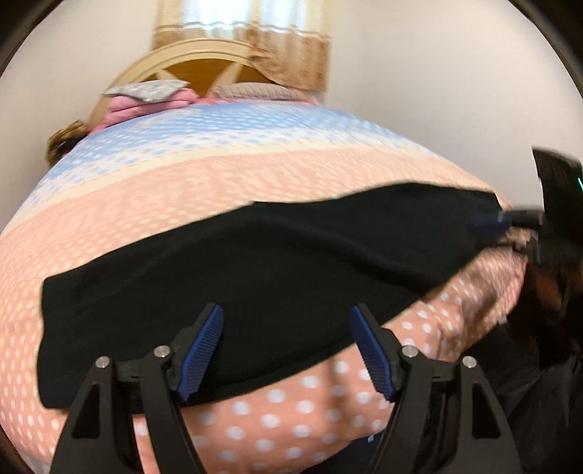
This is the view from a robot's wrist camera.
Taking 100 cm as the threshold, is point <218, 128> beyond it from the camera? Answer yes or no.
no

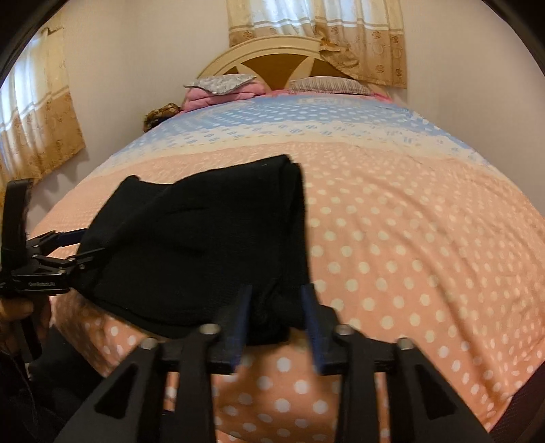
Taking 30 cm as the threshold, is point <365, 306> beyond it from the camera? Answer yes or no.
no

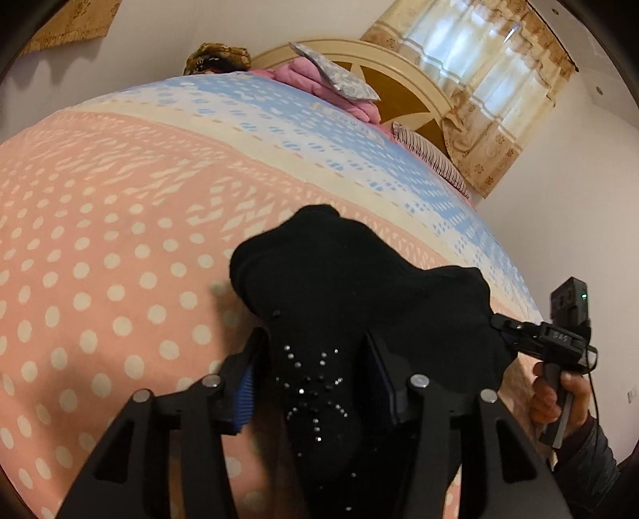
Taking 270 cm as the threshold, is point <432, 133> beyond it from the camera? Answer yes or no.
no

